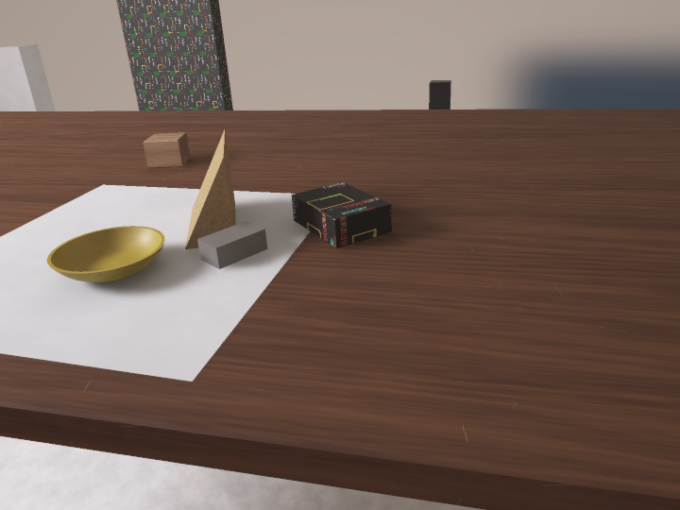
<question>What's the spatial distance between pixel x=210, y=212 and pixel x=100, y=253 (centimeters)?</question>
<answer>10.9cm</answer>
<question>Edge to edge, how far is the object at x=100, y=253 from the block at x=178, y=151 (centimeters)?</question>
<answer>27.0cm</answer>
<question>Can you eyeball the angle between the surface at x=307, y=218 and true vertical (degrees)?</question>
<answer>0 degrees</answer>
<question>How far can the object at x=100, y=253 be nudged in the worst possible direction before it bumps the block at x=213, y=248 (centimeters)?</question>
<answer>2.9cm</answer>
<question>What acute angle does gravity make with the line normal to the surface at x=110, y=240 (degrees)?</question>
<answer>47 degrees</answer>
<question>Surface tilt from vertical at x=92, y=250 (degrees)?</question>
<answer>51 degrees</answer>
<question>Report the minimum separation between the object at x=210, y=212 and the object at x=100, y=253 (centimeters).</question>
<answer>2.6cm</answer>
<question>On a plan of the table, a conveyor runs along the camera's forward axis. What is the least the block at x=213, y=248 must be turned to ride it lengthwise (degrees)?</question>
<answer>47 degrees</answer>
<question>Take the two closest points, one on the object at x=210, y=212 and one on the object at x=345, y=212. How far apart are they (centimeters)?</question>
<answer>6.0cm</answer>
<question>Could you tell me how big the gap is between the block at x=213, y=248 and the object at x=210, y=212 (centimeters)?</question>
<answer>0.4cm</answer>
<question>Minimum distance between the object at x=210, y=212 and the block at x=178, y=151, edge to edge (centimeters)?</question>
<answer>17.7cm</answer>
